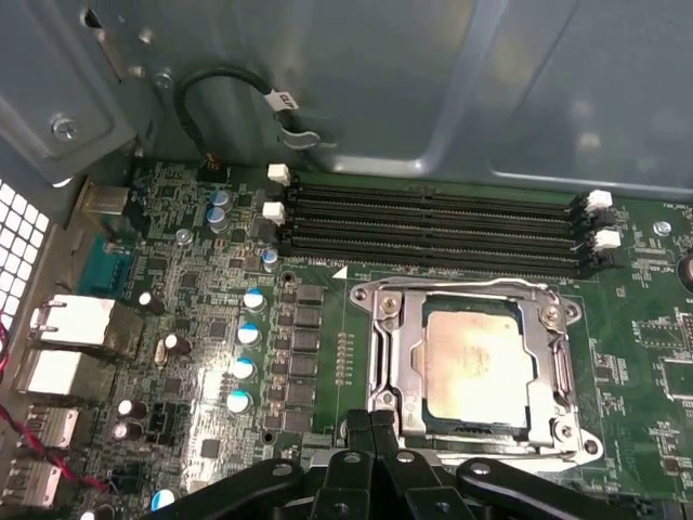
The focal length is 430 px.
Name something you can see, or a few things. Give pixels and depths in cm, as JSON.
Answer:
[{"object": "thin silvery metal cpu cover", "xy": [395, 359], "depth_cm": 17.3}, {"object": "green circuit board", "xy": [361, 363], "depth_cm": 17.6}]

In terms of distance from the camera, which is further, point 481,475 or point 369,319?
point 369,319

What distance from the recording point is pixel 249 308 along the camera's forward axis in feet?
0.582

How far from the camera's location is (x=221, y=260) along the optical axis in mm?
192

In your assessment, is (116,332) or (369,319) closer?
(116,332)

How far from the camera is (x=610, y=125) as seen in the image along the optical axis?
173mm

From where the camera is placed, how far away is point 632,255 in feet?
0.663

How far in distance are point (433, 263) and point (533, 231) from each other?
0.168ft

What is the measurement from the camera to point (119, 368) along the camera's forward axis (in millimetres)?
171

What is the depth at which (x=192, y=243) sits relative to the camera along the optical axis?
0.195 m

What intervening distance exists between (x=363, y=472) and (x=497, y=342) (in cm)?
9.2

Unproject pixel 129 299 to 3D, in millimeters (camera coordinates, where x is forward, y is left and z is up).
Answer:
(182, 92, -15)

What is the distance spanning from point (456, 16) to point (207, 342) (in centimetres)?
15.1

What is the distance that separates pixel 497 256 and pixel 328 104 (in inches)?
3.97

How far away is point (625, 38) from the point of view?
0.138 m

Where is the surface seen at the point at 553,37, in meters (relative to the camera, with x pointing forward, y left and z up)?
(0.139, -0.069, 0.075)

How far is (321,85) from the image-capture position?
0.168 metres

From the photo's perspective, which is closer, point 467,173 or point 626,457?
point 626,457
